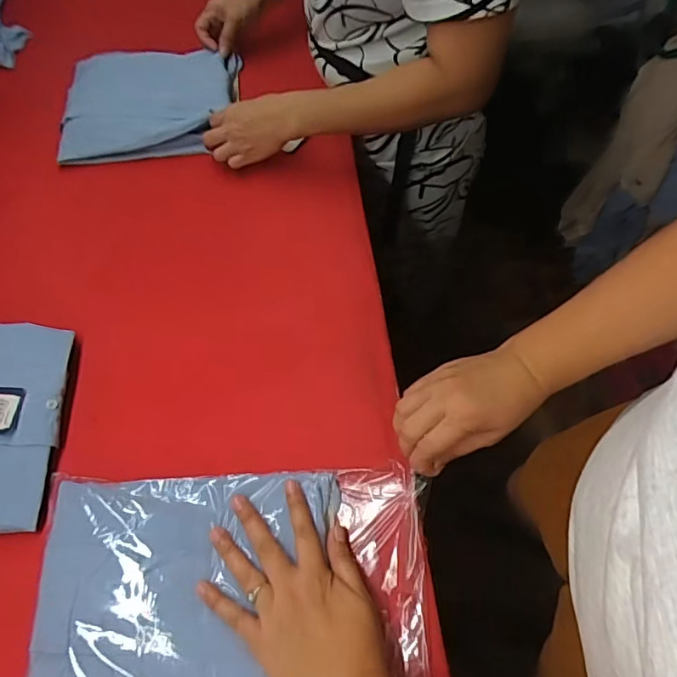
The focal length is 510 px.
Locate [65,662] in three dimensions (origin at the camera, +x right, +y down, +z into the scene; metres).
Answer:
(-0.217, 0.257, 0.406)

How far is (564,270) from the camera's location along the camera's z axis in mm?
1580

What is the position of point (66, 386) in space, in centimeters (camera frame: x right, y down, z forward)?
(-28.7, 5.1, 54.0)

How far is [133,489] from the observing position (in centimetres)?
48.3

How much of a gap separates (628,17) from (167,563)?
4.231ft

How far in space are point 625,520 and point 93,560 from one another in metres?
0.41

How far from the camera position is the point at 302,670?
388 millimetres

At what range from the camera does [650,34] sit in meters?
1.09

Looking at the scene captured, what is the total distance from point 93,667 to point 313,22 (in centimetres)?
76.6

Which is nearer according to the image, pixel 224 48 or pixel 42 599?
pixel 42 599

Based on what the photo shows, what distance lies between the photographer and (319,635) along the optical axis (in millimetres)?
398

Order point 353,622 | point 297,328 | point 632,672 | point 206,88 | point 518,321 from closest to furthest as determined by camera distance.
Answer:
point 632,672 < point 353,622 < point 297,328 < point 206,88 < point 518,321

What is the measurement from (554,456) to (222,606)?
0.50 meters

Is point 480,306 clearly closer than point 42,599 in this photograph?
No

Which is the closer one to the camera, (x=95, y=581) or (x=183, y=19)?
(x=95, y=581)

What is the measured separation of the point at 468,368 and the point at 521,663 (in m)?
1.04

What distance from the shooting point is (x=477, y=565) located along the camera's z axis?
1256 millimetres

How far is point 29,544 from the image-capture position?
1.555 ft

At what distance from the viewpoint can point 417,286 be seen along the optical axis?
5.194 feet

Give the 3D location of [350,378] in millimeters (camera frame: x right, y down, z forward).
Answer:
(15, 47, 610)

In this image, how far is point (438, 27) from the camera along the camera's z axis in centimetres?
54.3

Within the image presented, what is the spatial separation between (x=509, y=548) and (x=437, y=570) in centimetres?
18.4

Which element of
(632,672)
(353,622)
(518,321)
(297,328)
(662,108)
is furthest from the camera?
(518,321)
